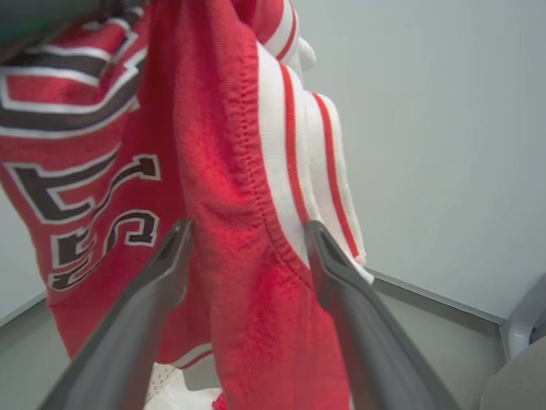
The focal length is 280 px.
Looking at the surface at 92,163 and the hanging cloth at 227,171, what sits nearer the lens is the surface at 92,163.
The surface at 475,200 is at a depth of 58.0 centimeters.
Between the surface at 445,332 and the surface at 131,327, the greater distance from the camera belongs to the surface at 445,332.
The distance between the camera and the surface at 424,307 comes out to 75.6 centimeters.
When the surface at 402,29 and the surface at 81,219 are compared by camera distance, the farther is the surface at 402,29.
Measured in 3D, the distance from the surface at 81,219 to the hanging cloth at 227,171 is 5.4 centimeters.
